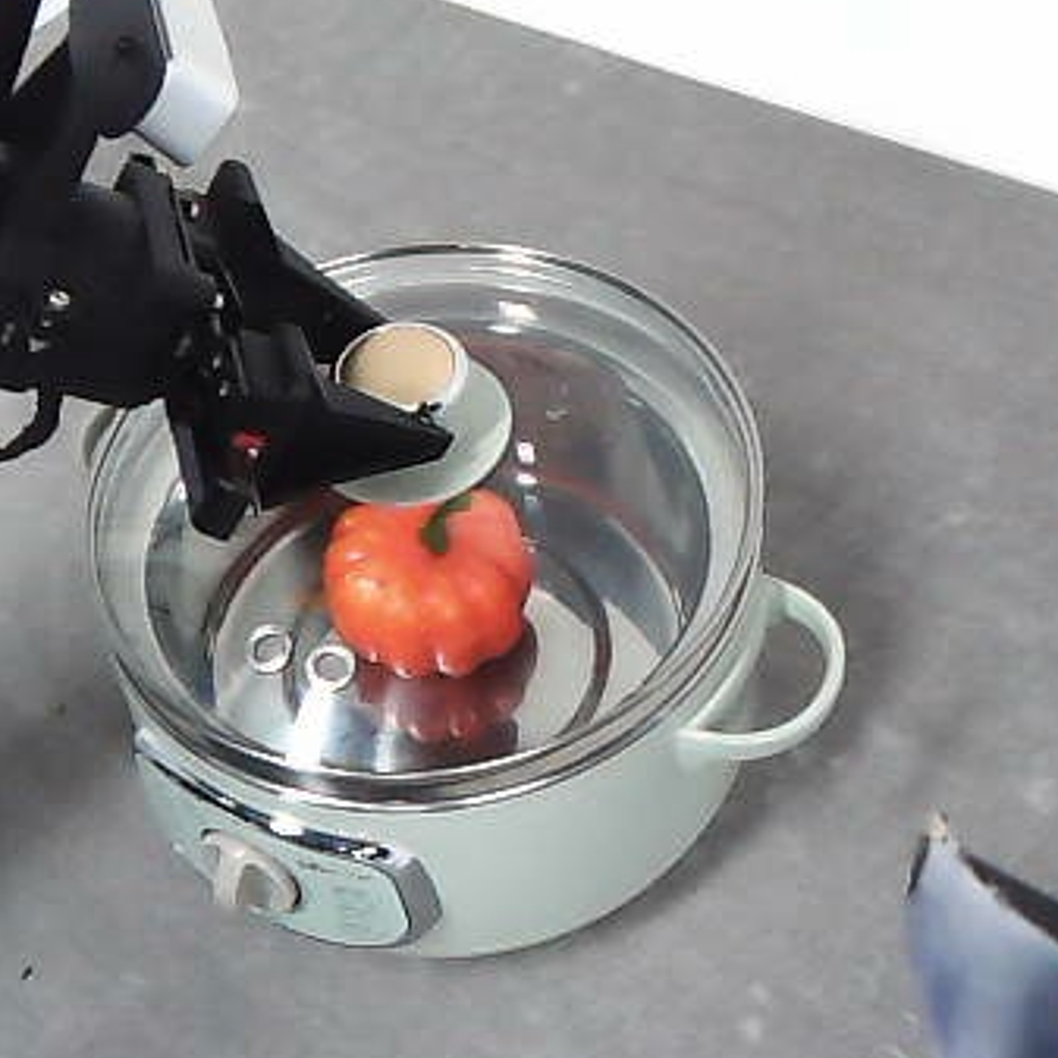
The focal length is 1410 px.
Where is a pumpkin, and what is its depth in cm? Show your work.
Location: (428, 579)
Opposite edges: (327, 601), (532, 575)
Size in pixels = sqrt((532 - 327)^2 + (601 - 575)^2) = 207 px
Actual size ≈ 7.9 cm
Distance from the camera = focal length * actual size / size in pixels = 1410 * 7.9 / 207 = 53.8 cm
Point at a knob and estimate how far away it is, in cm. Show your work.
Location: (252, 883)
Opposite edges: (215, 866), (297, 906)
Size in pixels = sqrt((297 - 215)^2 + (906 - 866)^2) = 91 px
Actual size ≈ 3.1 cm
Distance from the camera = focal length * actual size / size in pixels = 1410 * 3.1 / 91 = 48.0 cm
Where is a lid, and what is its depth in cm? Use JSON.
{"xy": [629, 463], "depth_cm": 56.4}
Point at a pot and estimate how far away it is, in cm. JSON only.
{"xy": [447, 820], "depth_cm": 43.9}
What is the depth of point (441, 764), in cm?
53.4
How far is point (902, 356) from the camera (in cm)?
70.1
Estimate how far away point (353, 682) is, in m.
0.556
